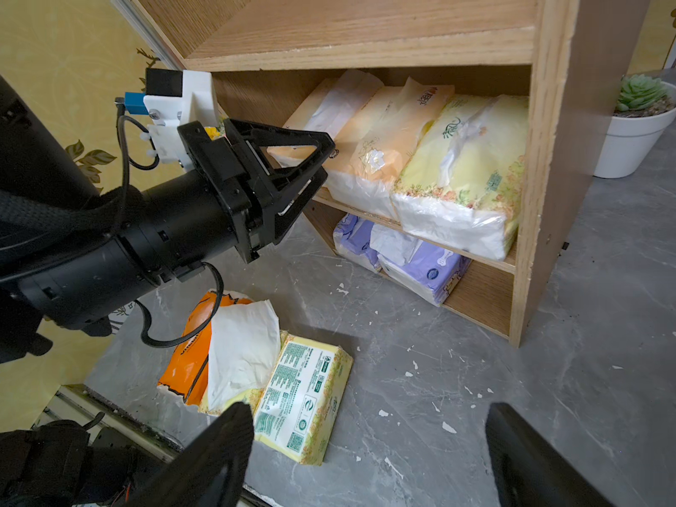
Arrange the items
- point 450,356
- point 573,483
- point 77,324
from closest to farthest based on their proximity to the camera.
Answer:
point 573,483
point 77,324
point 450,356

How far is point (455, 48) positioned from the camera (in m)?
0.116

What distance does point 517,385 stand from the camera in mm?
302

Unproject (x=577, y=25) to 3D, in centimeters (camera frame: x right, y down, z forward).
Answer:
(7.8, -6.9, 8.5)

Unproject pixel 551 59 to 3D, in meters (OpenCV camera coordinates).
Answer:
(0.076, -0.065, 0.095)

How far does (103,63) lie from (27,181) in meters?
0.749

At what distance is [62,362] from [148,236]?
676 millimetres

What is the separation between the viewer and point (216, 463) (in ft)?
0.267

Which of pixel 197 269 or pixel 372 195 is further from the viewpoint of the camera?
pixel 372 195

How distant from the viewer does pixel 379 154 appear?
0.249 metres

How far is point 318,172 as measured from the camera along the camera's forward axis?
0.882 ft

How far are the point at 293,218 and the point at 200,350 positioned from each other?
0.899ft

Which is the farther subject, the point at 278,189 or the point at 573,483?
the point at 278,189

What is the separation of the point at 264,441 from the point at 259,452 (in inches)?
2.77

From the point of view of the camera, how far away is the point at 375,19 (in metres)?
0.154

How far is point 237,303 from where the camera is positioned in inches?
18.35

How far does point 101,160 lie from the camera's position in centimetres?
69.2

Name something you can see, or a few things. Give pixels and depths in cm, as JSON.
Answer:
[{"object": "white pot", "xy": [635, 132], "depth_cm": 31.2}]
